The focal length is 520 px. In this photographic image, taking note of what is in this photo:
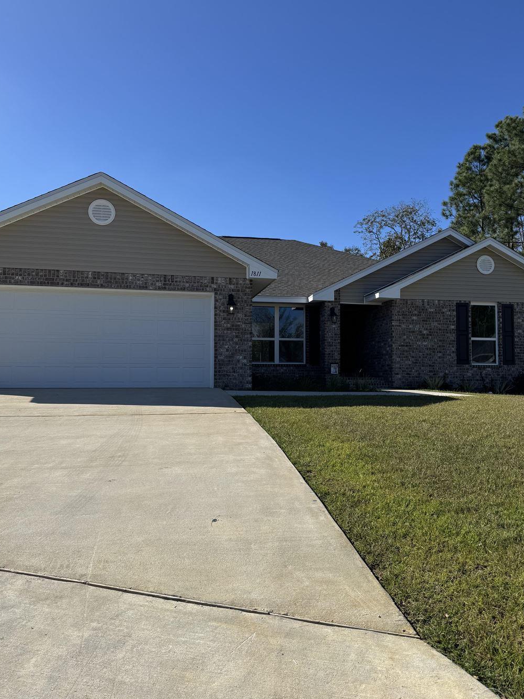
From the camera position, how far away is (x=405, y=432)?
6979 mm

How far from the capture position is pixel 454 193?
35.5 metres

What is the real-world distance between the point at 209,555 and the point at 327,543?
79 cm

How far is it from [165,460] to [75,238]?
8934mm

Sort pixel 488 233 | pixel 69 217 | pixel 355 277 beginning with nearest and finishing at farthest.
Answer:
pixel 69 217
pixel 355 277
pixel 488 233

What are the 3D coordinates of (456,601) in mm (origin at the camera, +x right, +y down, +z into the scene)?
(1017, 1318, 2735)

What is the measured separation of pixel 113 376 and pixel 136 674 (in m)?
11.1

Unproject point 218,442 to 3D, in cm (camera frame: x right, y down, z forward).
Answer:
(-53, 115, 640)

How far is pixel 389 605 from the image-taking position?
8.94 feet

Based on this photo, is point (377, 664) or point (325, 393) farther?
point (325, 393)

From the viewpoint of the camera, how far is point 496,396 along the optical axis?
42.4ft

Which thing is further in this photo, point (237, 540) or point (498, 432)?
point (498, 432)

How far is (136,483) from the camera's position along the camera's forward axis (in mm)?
4753

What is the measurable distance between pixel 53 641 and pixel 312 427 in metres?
5.26

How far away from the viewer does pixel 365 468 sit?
16.8 ft

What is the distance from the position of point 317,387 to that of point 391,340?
3.00 metres

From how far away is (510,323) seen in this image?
16.5 metres

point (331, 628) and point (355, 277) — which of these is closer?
point (331, 628)

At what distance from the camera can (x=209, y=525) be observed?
379cm

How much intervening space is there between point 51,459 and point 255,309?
12037mm

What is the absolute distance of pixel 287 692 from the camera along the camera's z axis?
2.09m

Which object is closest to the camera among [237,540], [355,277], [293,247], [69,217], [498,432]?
[237,540]

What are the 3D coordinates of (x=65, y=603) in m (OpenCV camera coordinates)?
(-1.02, 1.32, 2.72)
